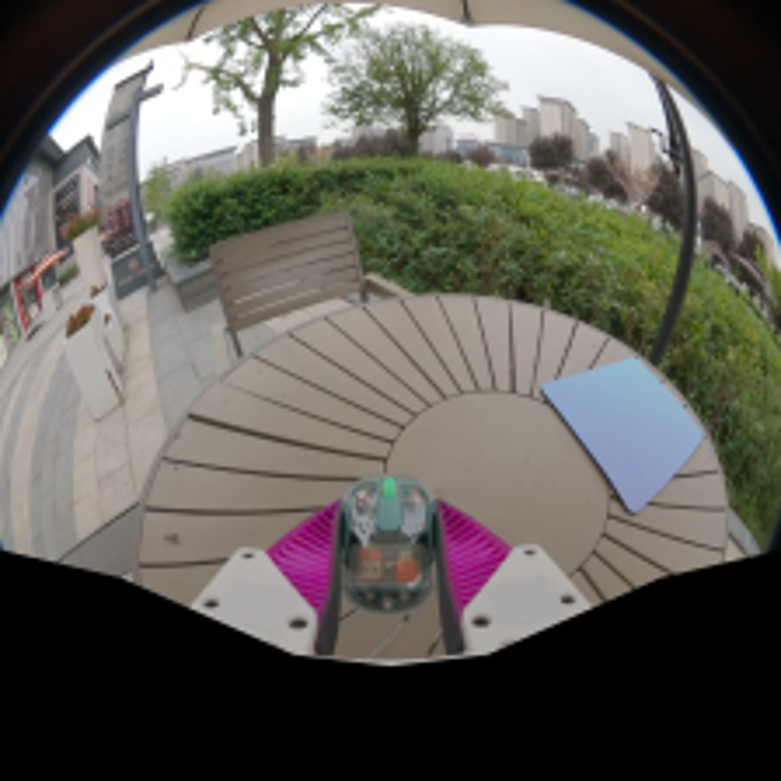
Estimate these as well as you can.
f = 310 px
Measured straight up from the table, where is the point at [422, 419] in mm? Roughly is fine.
0 millimeters

